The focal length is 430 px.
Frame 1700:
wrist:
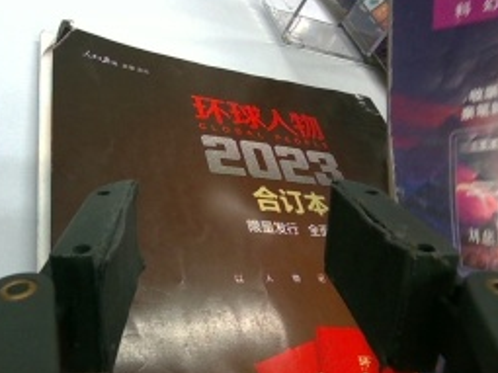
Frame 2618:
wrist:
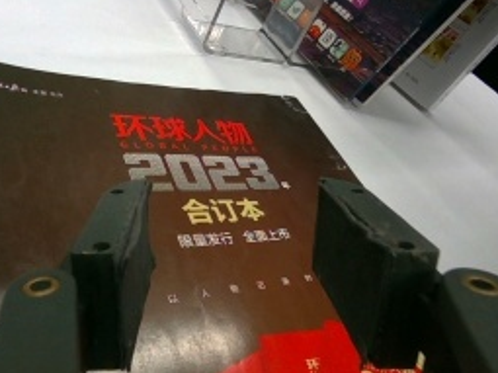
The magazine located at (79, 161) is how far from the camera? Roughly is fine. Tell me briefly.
Looks like 0.17 m.

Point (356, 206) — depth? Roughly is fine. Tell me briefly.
Point (356, 206) sits about 0.09 m away.

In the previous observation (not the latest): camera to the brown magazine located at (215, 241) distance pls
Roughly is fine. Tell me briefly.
0.16 m.

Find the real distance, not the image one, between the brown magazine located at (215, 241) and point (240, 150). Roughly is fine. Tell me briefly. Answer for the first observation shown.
~0.06 m

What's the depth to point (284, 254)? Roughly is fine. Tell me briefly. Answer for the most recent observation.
The camera is 0.19 m from point (284, 254).

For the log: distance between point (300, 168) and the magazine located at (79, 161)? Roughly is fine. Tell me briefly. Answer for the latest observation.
About 0.12 m, straight-line.

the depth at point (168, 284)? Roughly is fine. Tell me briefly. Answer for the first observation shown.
0.14 m or so.

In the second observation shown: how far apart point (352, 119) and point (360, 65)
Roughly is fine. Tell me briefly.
0.04 m

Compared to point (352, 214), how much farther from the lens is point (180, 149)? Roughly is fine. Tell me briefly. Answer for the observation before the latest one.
0.09 m, approximately.

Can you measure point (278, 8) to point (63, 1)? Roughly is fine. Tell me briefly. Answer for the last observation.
They're about 0.17 m apart.

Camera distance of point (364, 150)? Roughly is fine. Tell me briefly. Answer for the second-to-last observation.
I'd estimate 0.25 m.

